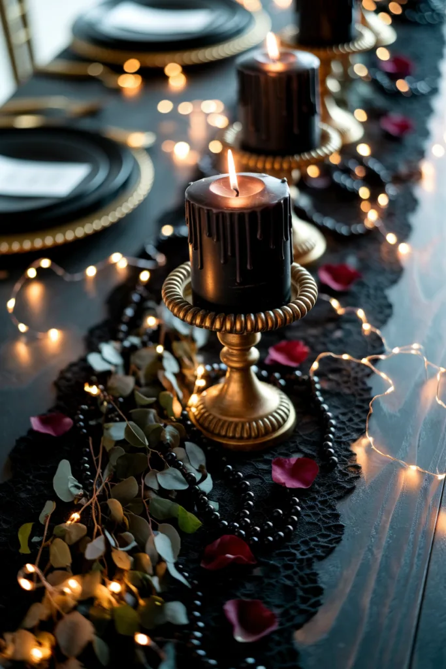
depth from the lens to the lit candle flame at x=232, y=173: 76.7 centimetres
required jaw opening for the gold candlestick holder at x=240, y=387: 11.8 centimetres
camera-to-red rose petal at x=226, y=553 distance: 75.4 centimetres
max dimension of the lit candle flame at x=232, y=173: 3.2 centimetres
